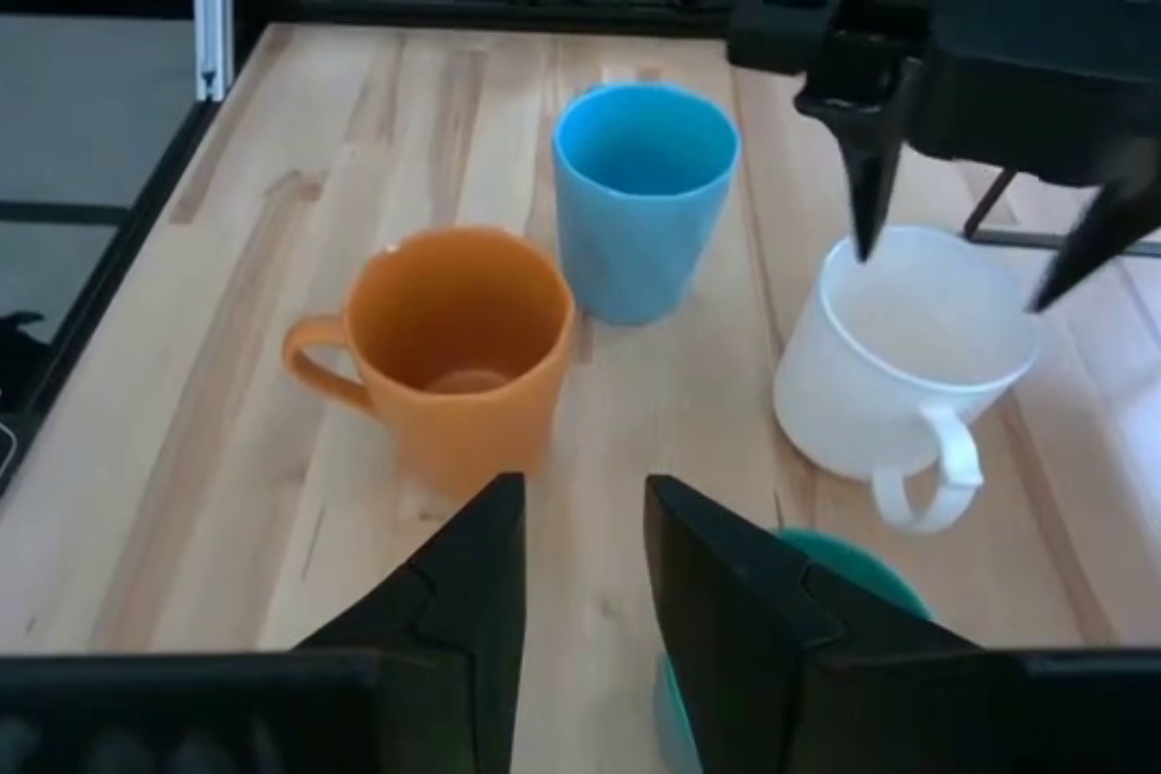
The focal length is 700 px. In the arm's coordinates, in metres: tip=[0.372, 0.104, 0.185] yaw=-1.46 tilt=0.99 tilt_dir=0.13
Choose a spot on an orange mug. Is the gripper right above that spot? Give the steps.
Orange mug: at (450, 330)
Where the gripper would land: (577, 735)
Gap right in the picture ≈ -0.054 m
Gap up in the picture ≈ 0.157 m
Picture right, in the arm's axes = (cos(yaw), sin(yaw)) = (cos(-1.46), sin(-1.46)) = (0.111, -0.994)
Picture up, in the arm's axes = (-sin(yaw), cos(yaw)) = (0.994, 0.111)
Move = gap right · picture right + gap up · picture up = -0.054 · (0.111, -0.994) + 0.157 · (0.994, 0.111) = (0.150, 0.071) m
New position = tip + move = (0.372, 0.104) + (0.150, 0.071) = (0.522, 0.175) m
Distance to move = √(0.150² + 0.071²) = 0.166 m
Lined up (within 0.02 m)? 0.166 ≥ 0.02, so no
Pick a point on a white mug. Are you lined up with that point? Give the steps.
White mug: at (914, 342)
Where the gripper would land: (577, 735)
Gap right in the picture ≈ 0.157 m
Gap up in the picture ≈ 0.154 m
Picture right, in the arm's axes = (cos(yaw), sin(yaw)) = (cos(-1.46), sin(-1.46)) = (0.111, -0.994)
Picture up, in the arm's axes = (-sin(yaw), cos(yaw)) = (0.994, 0.111)
Move = gap right · picture right + gap up · picture up = 0.157 · (0.111, -0.994) + 0.154 · (0.994, 0.111) = (0.171, -0.139) m
New position = tip + move = (0.372, 0.104) + (0.171, -0.139) = (0.543, -0.035) m
Distance to move = √(0.171² + (-0.139)²) = 0.220 m
Lined up (within 0.02 m)? 0.220 ≥ 0.02, so no
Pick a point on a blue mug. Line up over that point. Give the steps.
Blue mug: at (648, 140)
Where the gripper would land: (577, 735)
Gap right in the picture ≈ 0.043 m
Gap up in the picture ≈ 0.266 m
Picture right, in the arm's axes = (cos(yaw), sin(yaw)) = (cos(-1.46), sin(-1.46)) = (0.111, -0.994)
Picture up, in the arm's axes = (-sin(yaw), cos(yaw)) = (0.994, 0.111)
Move = gap right · picture right + gap up · picture up = 0.043 · (0.111, -0.994) + 0.266 · (0.994, 0.111) = (0.269, -0.013) m
New position = tip + move = (0.372, 0.104) + (0.269, -0.013) = (0.641, 0.091) m
Distance to move = √(0.269² + (-0.013)²) = 0.269 m
Lined up already (within 0.02 m)? 0.269 ≥ 0.02, so no
